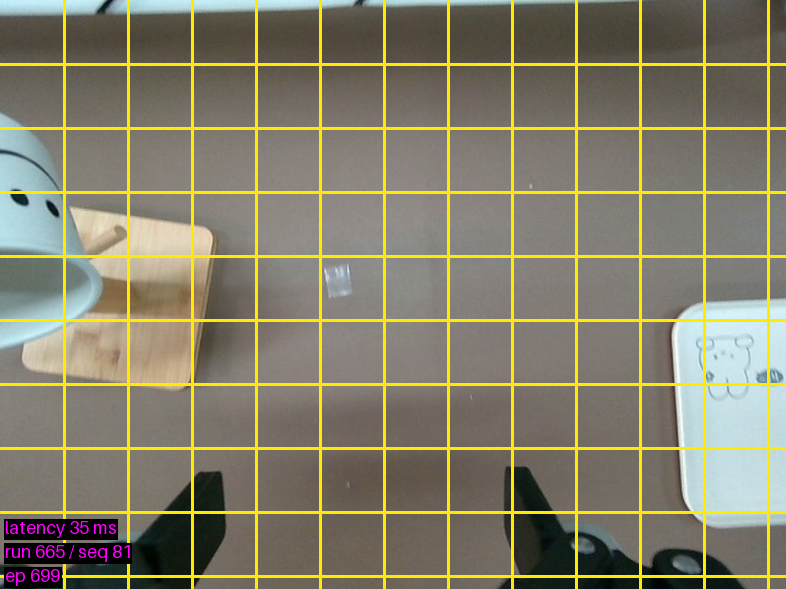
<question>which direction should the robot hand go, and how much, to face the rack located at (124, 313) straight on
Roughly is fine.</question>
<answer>The move is 25 cm left and 2 cm up.</answer>
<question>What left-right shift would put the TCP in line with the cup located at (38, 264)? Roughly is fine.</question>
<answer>Estimate: 18 cm left.</answer>
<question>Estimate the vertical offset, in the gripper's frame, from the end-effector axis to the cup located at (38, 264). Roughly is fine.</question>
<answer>Looks like 7 cm up.</answer>
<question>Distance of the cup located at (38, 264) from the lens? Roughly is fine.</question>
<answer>Estimated at 24 cm.</answer>
